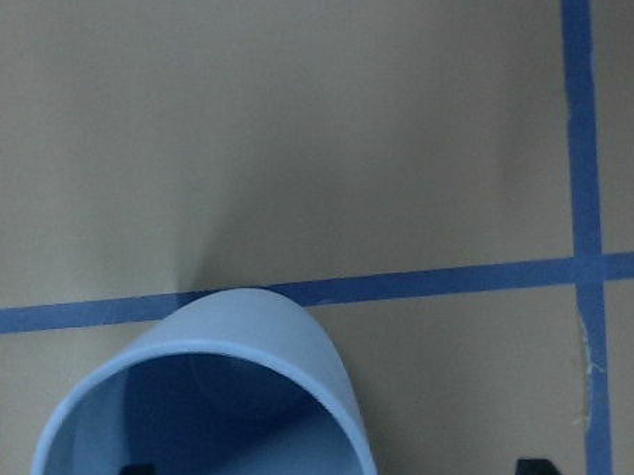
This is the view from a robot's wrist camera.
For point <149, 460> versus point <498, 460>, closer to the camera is point <149, 460>.
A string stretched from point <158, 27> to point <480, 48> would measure 11 cm.
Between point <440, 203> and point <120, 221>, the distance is 12 cm.
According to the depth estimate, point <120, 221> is 23 cm from the camera.
